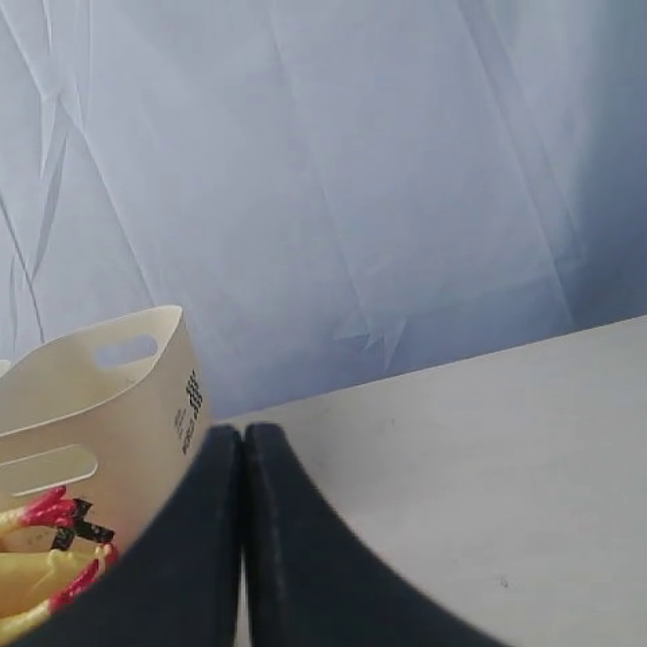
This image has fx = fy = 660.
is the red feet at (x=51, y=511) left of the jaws Yes
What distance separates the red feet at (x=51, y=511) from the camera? 40.5 cm
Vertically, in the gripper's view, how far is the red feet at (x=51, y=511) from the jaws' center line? Down 19.1 cm
